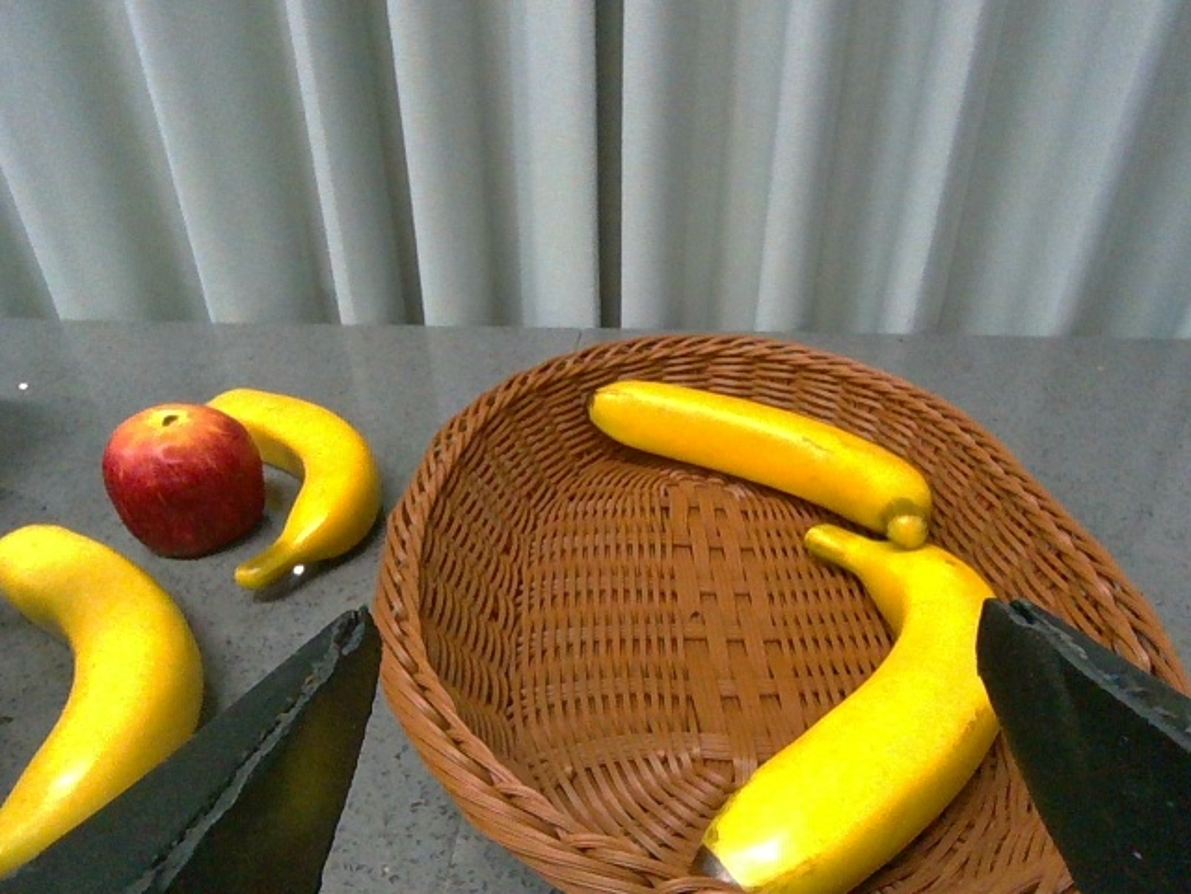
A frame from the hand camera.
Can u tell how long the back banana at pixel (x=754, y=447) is 17.6 cm
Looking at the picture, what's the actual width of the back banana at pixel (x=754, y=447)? 3.9 cm
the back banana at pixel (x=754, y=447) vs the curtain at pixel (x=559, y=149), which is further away the curtain
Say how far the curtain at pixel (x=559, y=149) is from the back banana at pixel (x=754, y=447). 32.7 cm
